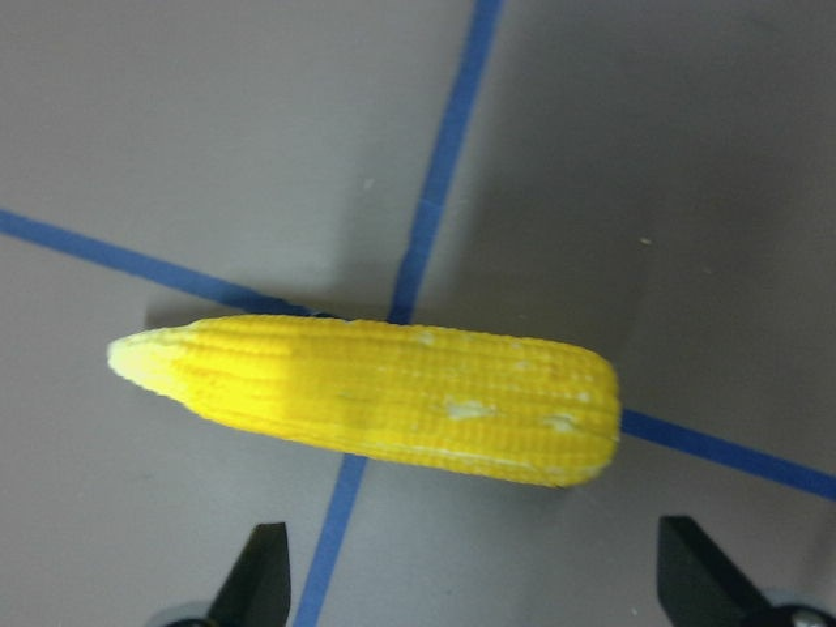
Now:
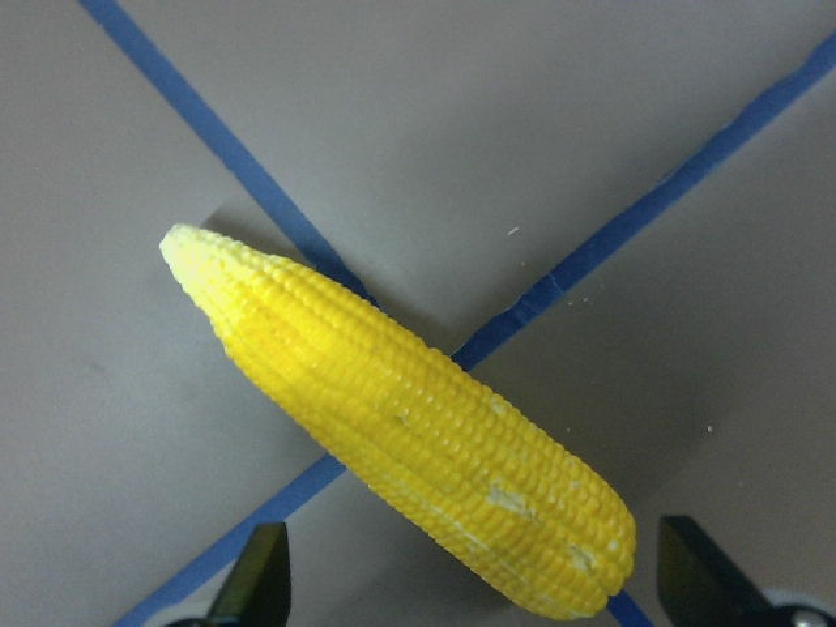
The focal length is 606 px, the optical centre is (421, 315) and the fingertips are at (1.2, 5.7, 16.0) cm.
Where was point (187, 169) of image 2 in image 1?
[107, 294]
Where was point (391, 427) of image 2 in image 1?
[339, 405]
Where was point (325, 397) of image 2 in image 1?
[280, 409]
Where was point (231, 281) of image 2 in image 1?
[166, 363]
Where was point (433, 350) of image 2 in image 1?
[352, 323]
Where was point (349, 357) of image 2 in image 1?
[277, 369]
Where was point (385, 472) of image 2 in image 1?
[362, 440]
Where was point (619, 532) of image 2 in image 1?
[587, 381]
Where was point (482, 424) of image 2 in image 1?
[414, 360]
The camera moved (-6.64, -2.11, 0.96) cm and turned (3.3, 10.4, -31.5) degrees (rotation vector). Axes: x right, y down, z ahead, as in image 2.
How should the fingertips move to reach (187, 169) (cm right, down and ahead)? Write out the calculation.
Match in image 1: (107, 294)
Lens distortion: small
With the camera's turn undone = (107, 294) rotated by (-3.3, -10.4, 31.5) degrees = (17, 117)
Shift in x = 17 - 187 = -170 px
Pixels from centre = 17 - 421 = -404 px
Depth = (focal length · move right - pixels from centre · move ahead) / shift = (606 · (-6.64) - (-404) · 0.96) / (-170) = (-4023.84 - (-387.84)) / (-170) = -3636 / (-170) = 21.4 cm
Right of the camera = (x - centre x) · depth / focal length = (187 - 421) · 21.4 / 606 = -8.3 cm
Down from the camera = (y - centre y) · depth / focal length = (169 - 315) · 21.4 / 606 = -5.2 cm
From the fingertips = (right, down, depth) - fingertips = (-8.3, -5.2, 21.4) - (1.2, 5.7, 16.0) = (-9.5, -10.9, 5.4) cm
If I closed now, would that point be between the fingertips? no
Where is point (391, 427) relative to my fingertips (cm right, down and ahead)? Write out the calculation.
Match in image 1: (339, 405)
Lens distortion: small
With the camera's turn undone = (339, 405) rotated by (-3.3, -10.4, 31.5) degrees = (180, 354)
Shift in x = 180 - 391 = -211 px
Pixels from centre = 180 - 421 = -241 px
Depth = (focal length · move right - pixels from centre · move ahead) / shift = (606 · (-6.64) - (-241) · 0.96) / (-211) = (-4023.84 - (-231.36)) / (-211) = -3792.48 / (-211) = 18.0 cm
Right of the camera = (x - centre x) · depth / focal length = (391 - 421) · 18.0 / 606 = -0.9 cm
Down from the camera = (y - centre y) · depth / focal length = (427 - 315) · 18.0 / 606 = 3.3 cm
From the fingertips = (right, down, depth) - fingertips = (-0.9, 3.3, 18.0) - (1.2, 5.7, 16.0) = (-2.1, -2.4, 2.0) cm
If I closed now, would that point be between the fingertips? no
